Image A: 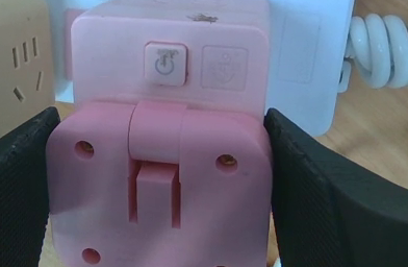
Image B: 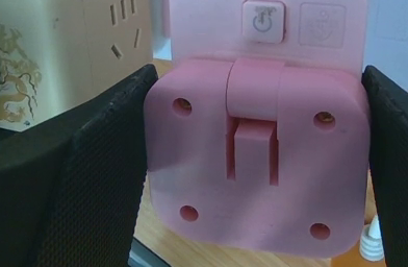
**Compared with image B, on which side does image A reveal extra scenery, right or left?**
Right

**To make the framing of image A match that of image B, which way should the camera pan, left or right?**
Left

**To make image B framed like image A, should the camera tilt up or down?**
Up

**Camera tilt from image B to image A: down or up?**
Up

